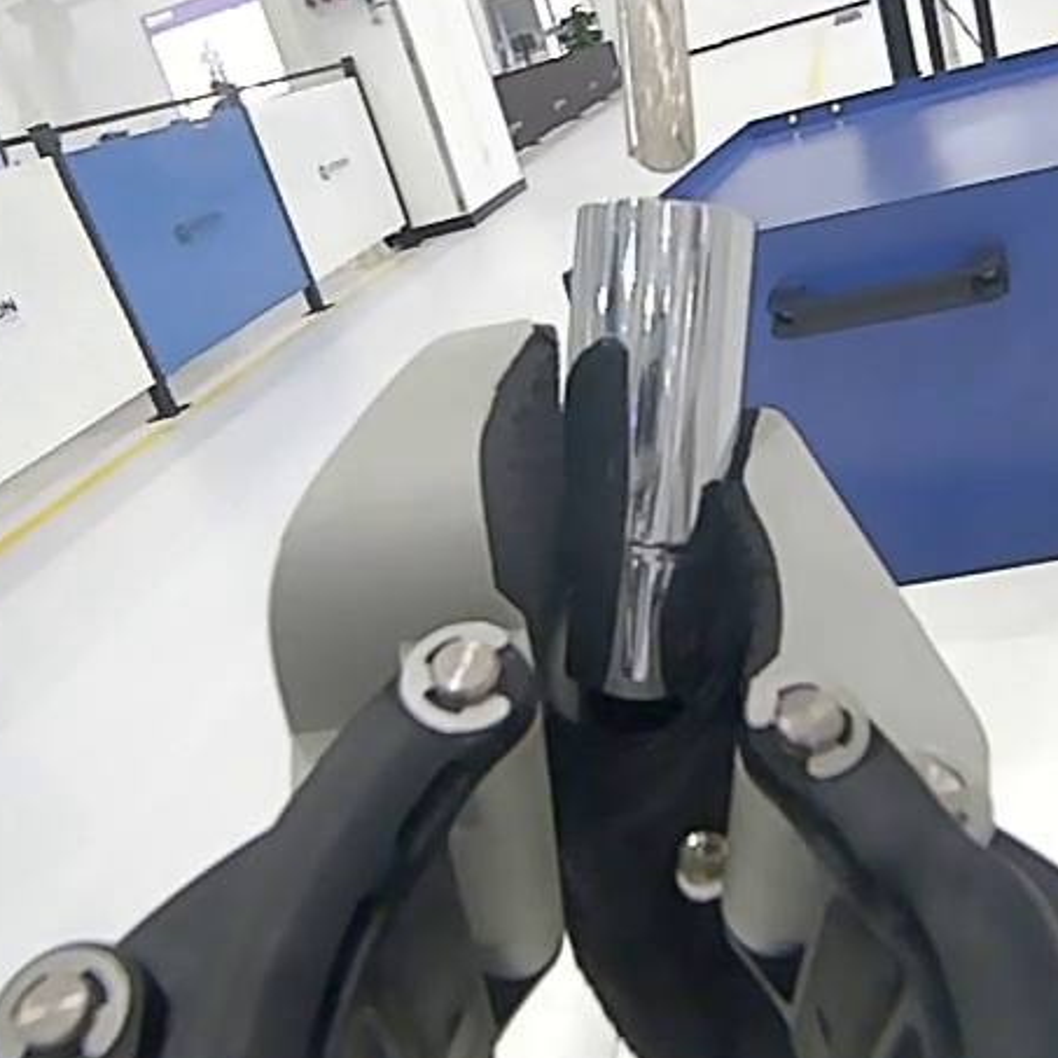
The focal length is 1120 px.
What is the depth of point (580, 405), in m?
0.118
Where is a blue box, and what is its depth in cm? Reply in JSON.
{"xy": [1007, 279], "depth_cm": 63.7}
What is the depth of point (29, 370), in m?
4.025
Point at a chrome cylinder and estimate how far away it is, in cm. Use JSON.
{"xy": [666, 269], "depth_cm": 11.6}
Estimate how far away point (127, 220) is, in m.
4.601
